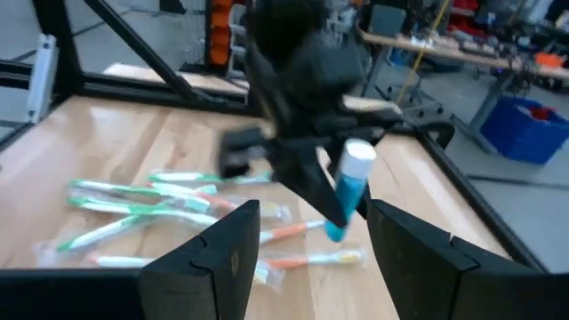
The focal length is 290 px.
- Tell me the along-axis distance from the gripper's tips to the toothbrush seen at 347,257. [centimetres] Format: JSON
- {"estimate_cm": 19.4}
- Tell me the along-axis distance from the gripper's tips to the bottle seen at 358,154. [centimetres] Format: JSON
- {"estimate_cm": 9.8}
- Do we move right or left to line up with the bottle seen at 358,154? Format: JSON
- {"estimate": "right"}
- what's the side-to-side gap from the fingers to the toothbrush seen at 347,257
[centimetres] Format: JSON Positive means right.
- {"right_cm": 6.5}
